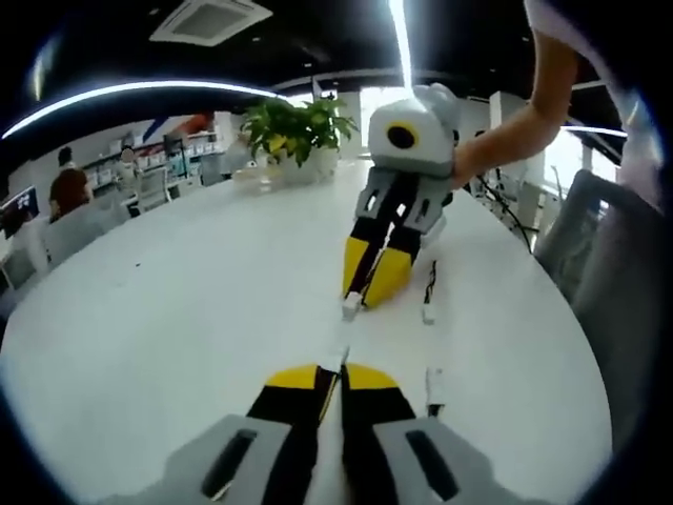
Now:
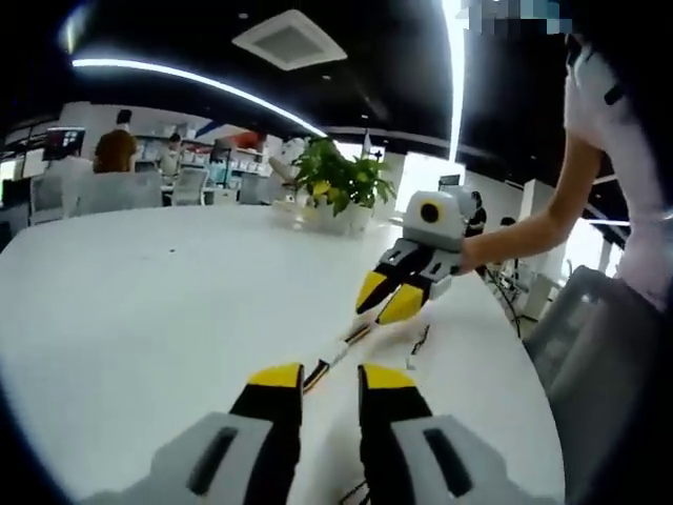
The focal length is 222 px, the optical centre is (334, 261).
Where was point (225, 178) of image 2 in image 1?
[185, 168]
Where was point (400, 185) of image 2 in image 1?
[361, 121]
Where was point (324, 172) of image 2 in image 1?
[275, 126]
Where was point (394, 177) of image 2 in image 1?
[352, 112]
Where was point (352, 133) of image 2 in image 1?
[299, 84]
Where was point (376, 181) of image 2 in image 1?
[335, 119]
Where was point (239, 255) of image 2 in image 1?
[208, 241]
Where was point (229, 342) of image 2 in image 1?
[214, 353]
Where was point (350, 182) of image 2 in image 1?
[307, 129]
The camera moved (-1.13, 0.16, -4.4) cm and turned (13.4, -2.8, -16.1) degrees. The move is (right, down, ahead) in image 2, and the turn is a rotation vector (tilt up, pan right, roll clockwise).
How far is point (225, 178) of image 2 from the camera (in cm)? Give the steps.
Same point in image 1: (185, 168)
Lens distortion: too large to triangulate
Estimated depth ≈ 361.2 cm
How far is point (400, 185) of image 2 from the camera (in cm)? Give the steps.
Same point in image 1: (361, 121)
Lens distortion: too large to triangulate
Estimated depth ≈ 509.1 cm
